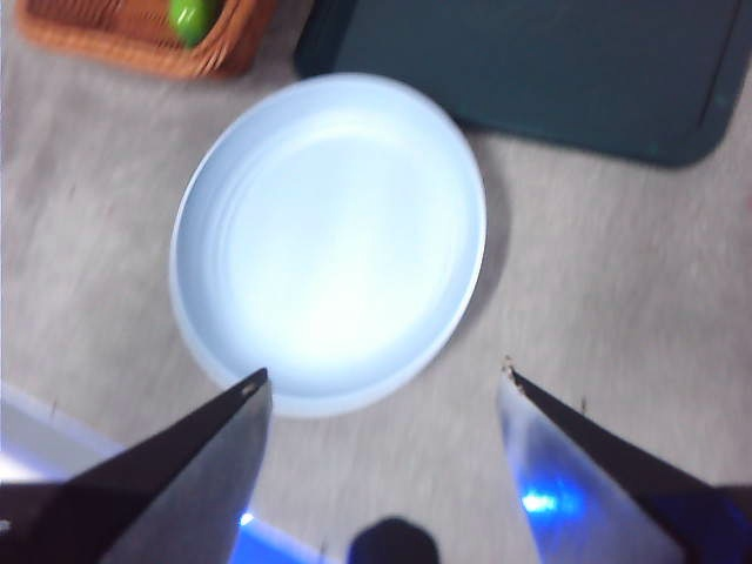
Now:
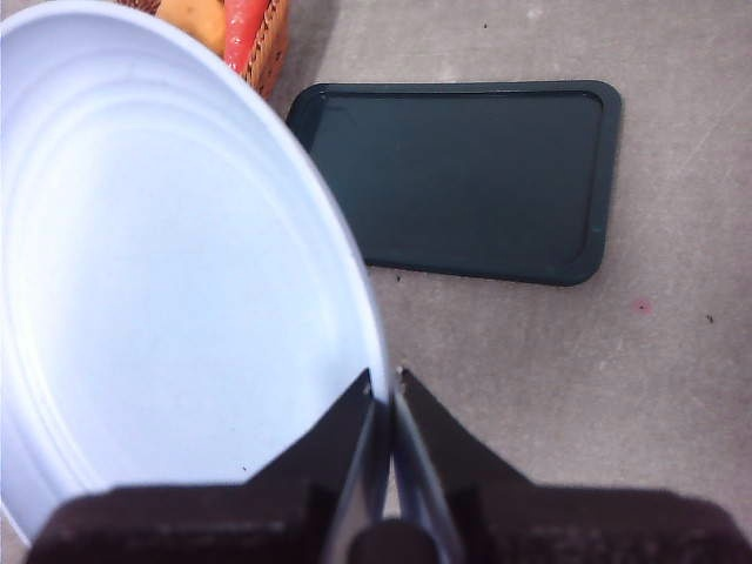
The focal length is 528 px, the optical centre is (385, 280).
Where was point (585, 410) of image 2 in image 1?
[664, 318]
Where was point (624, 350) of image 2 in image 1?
[725, 255]
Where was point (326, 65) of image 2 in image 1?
out of view
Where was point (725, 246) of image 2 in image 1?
out of view
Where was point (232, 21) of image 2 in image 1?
out of view
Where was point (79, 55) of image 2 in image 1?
out of view
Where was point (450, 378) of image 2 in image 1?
[508, 264]
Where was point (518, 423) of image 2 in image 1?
[581, 322]
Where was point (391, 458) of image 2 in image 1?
on the gripper
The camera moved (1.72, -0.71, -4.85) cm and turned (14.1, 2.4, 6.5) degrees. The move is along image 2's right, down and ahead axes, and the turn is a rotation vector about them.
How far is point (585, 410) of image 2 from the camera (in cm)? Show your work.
Match in image 1: (664, 318)
Lens distortion: small
With the camera's turn undone = (664, 318) rotated by (-14.1, -2.4, -6.5) degrees = (657, 419)
Shift in x = 657 − 585 = 72 px
Pixels from centre = 657 − 385 = 272 px
Depth = (focal length × move right − pixels from centre × move ahead) / shift = (528 × 1.72 − 272 × (-4.85)) / 72 = (908.16 − (-1319.2)) / 72 = 2227.36 / 72 = 30.9 cm
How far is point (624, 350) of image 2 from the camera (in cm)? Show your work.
Match in image 1: (725, 255)
Lens distortion: small
With the camera's turn undone = (725, 255) rotated by (-14.1, -2.4, -6.5) degrees = (700, 348)
Shift in x = 700 − 624 = 76 px
Pixels from centre = 700 − 385 = 315 px
Depth = (focal length × move right − pixels from centre × move ahead) / shift = (528 × 1.72 − 315 × (-4.85)) / 76 = (908.16 − (-1527.75)) / 76 = 2435.91 / 76 = 32.1 cm
